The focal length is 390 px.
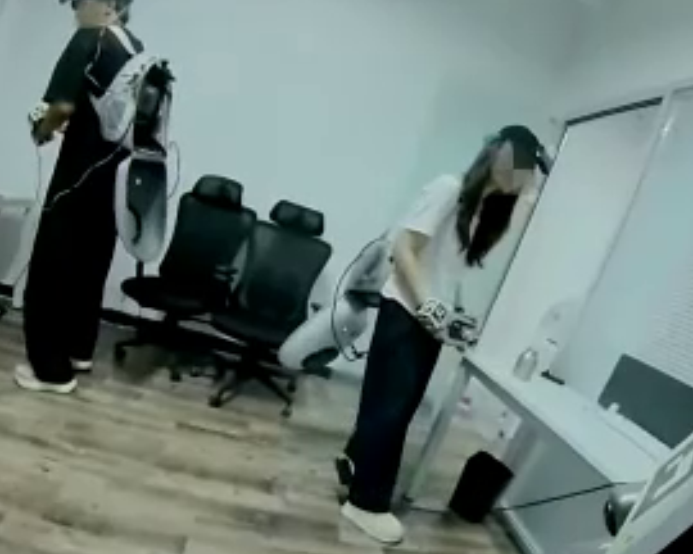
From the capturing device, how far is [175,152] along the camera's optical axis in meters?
2.630

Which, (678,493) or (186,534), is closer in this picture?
(678,493)

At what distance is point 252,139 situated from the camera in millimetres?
2695

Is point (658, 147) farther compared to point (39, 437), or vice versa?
point (658, 147)

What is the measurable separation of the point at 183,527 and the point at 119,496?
26.0cm

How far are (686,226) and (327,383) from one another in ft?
7.958

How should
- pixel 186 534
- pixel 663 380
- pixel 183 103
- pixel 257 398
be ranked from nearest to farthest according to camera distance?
1. pixel 186 534
2. pixel 663 380
3. pixel 257 398
4. pixel 183 103

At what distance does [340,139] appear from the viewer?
9.010ft

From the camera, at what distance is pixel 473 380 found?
9.418ft

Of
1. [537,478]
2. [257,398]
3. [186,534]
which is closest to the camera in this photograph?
[186,534]

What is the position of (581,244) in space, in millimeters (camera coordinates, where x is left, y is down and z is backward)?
(-1284, -254, -2029)

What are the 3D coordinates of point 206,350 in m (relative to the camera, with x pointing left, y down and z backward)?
(0.976, 0.463, -2.649)

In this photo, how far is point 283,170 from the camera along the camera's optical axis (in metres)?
2.731

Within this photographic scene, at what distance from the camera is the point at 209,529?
107.0 cm

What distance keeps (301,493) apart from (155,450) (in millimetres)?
642

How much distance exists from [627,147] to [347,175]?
5.616ft

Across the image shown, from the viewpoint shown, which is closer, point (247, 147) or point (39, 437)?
point (39, 437)

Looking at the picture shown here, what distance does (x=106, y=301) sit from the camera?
106.84 inches

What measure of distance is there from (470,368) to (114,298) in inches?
99.15

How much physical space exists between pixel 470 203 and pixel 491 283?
4.990 feet

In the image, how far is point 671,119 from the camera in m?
1.679

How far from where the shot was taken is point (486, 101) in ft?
9.186

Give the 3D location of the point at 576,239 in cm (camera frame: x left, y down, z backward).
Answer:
(-128.9, -28.7, -209.8)
